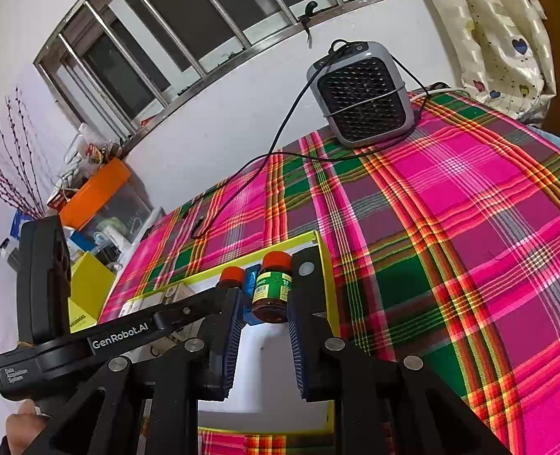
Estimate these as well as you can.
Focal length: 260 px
Q1. What margin of depth does point (134,27) have over point (176,423)? Answer in centimetres. Digits only.
A1. 45.5

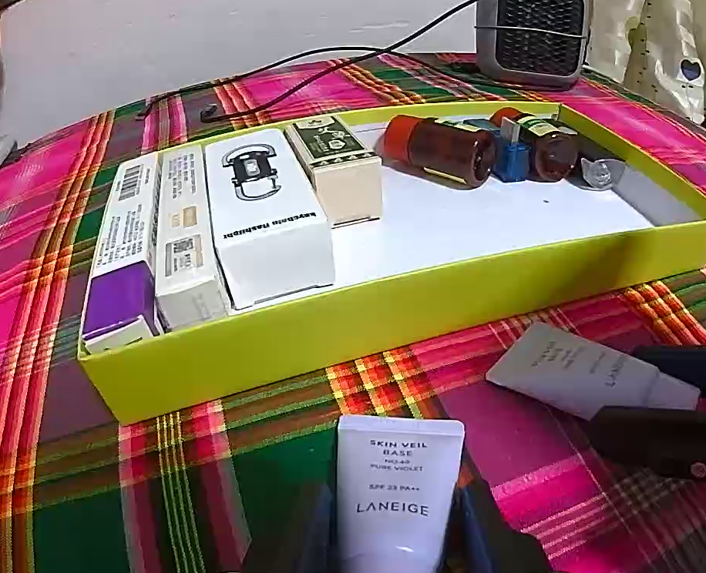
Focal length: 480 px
Q2. What margin of depth does point (327,208) have over point (538,353)? Answer in centimetres. Digits only.
A2. 6.3

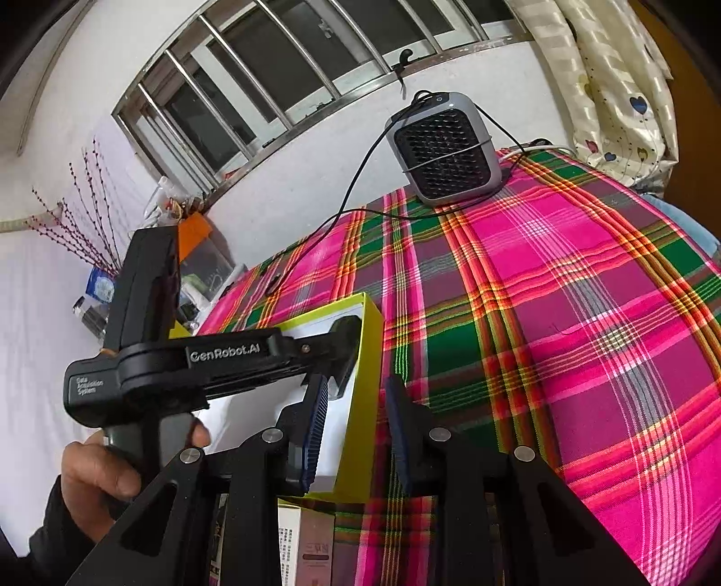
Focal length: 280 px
Q3. What margin of depth does point (179,311) have over point (407,257)? Answer in centimetres. Digits only.
A3. 37.1

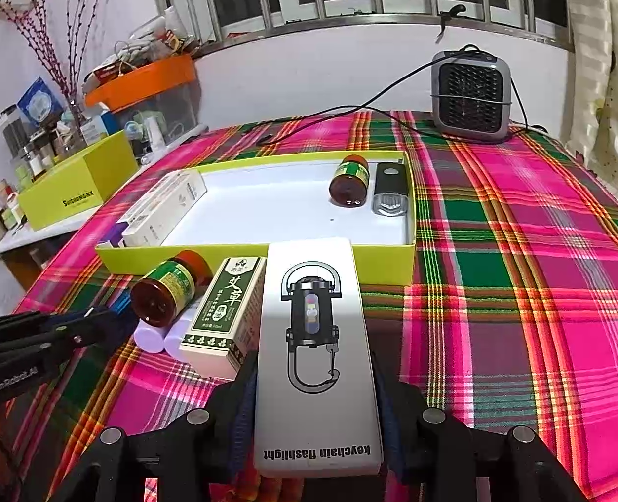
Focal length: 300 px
Q4. What margin of depth does point (334,157) have over point (164,396)? Answer in centimetres. Digits only.
A4. 14.8

